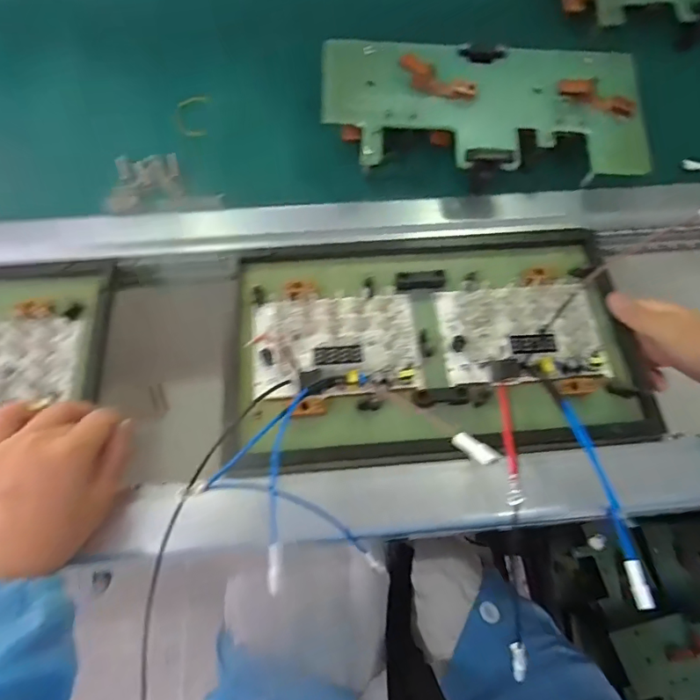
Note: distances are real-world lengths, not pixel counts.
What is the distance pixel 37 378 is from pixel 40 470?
12.3 cm

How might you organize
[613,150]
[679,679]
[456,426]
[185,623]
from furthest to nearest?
[185,623], [679,679], [613,150], [456,426]

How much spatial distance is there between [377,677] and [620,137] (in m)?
0.536

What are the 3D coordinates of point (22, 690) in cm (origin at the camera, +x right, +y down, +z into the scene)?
(-18.0, 18.7, 26.9)

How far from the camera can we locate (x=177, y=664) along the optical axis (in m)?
0.936

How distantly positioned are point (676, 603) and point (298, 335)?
32.77 inches

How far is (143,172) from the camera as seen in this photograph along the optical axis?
457mm

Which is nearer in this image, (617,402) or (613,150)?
(617,402)

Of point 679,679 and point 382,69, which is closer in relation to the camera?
point 382,69

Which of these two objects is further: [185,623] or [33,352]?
[185,623]

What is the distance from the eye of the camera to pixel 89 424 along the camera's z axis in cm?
32.2

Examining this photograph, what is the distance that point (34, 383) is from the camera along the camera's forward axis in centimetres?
38.7

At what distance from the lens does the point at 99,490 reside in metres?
0.325

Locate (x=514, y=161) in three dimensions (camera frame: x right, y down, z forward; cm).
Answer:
(14.7, -16.9, 43.8)

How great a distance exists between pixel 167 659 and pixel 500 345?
92.6 cm

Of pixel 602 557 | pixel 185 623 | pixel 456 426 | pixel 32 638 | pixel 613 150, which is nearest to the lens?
pixel 32 638

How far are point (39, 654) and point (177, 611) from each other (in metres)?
0.784

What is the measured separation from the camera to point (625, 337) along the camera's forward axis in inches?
16.39

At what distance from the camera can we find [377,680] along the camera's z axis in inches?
17.03

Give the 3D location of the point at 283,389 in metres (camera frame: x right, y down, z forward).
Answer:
(-0.053, 0.031, 0.390)

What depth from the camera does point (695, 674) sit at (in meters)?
0.753

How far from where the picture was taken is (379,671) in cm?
43.7

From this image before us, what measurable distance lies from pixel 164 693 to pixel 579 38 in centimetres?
120.8
